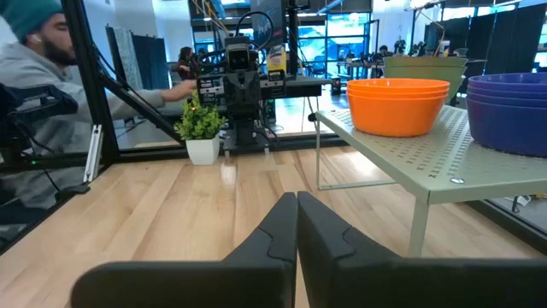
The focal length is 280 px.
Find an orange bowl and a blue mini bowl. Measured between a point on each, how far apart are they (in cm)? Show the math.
Orange bowl: at (385, 116), depth: about 32.0 cm
Blue mini bowl: at (508, 127), depth: about 26.0 cm
Difference across the image: about 9.4 cm
Depth difference = 32.0 - 26.0 = 6.0 cm
Total distance = sqrt(difference across the image^2 + depth difference^2) = sqrt(9.4^2 + 6.0^2) = 11.2 cm
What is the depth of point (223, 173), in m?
0.640
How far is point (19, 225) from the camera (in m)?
0.469
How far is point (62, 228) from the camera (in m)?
0.453
